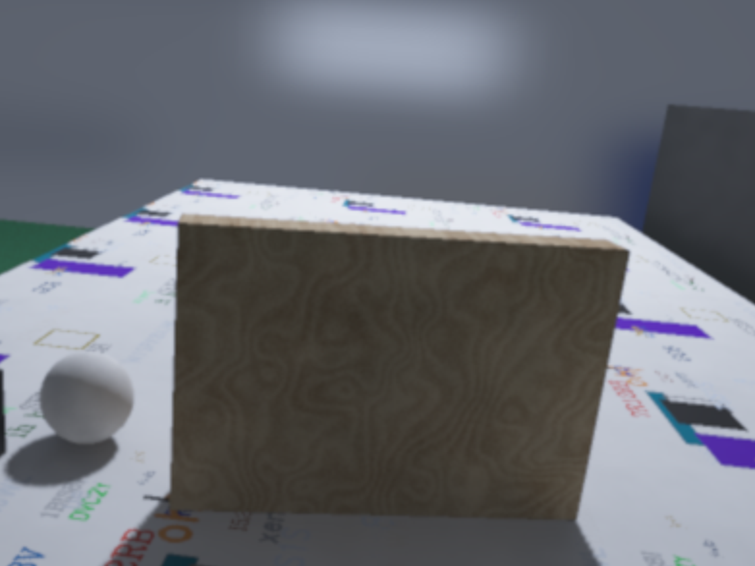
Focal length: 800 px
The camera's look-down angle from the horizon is 14 deg.
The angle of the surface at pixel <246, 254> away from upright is 0 deg.
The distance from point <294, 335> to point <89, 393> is 14.1 cm.
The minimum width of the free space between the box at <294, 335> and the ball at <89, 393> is 5.2 cm.
